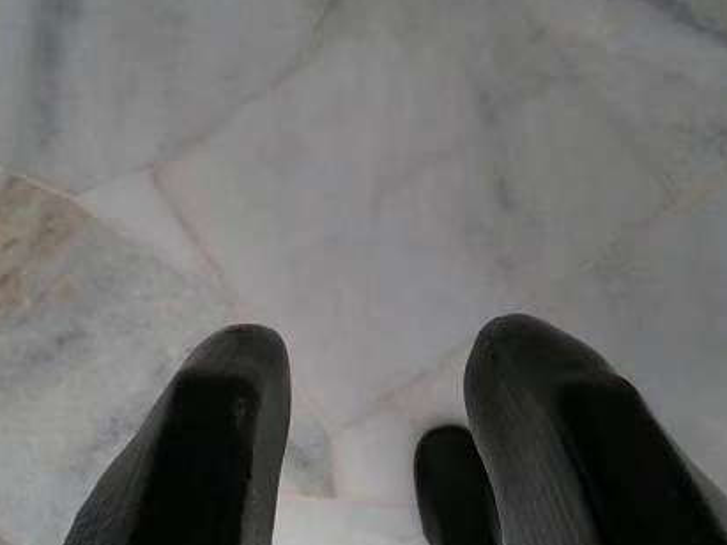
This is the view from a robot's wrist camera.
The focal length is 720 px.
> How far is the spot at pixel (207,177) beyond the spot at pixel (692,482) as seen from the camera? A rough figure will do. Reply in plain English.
The range offset of the spot at pixel (207,177) beyond the spot at pixel (692,482) is 64 cm.
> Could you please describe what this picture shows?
The picture shows a pale, grey-veined marble floor made of irregular pieces, with two dark grey gripper fingers and a small black rounded object at the bottom.
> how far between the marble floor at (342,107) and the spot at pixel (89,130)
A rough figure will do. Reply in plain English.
The segment joining the marble floor at (342,107) and the spot at pixel (89,130) has a length of 26 cm.
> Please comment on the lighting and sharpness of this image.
The lighting is dim and the image is somewhat soft.
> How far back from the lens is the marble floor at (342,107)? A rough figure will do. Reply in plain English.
Seen from the camera, the marble floor at (342,107) lies at a depth of 71 cm.
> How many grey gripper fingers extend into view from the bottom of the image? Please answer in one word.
Two
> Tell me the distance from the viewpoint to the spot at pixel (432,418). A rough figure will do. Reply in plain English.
The z-distance from the camera to the spot at pixel (432,418) is 67 cm.
